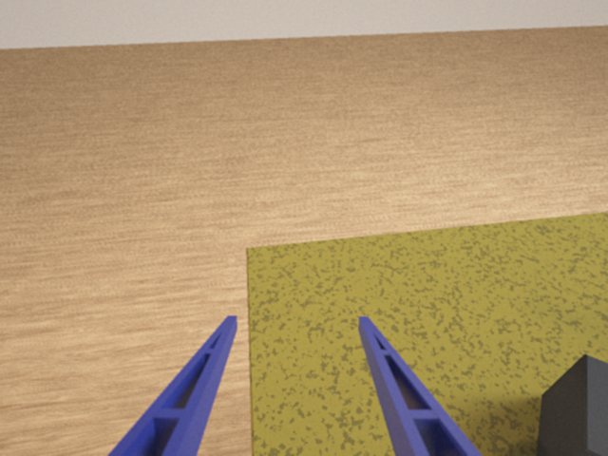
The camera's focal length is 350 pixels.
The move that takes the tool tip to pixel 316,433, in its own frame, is 0 inches to the right, 5 inches down and 3 inches forward.
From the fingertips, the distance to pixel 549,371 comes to 9 inches.
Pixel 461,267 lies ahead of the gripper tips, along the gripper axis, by 8 inches.
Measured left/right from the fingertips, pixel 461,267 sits 6 inches to the right.
